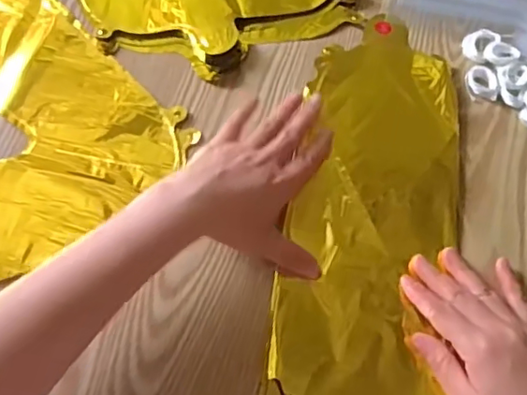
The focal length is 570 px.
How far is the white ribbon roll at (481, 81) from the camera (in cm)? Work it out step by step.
Opposite edges: (481, 64), (481, 100)
Actual span ~ 3.1 cm
Apparent span = 100 - 64 = 36 px
Depth = focal length * actual span / apparent span = 570 * 3.1 / 36 = 49.1 cm
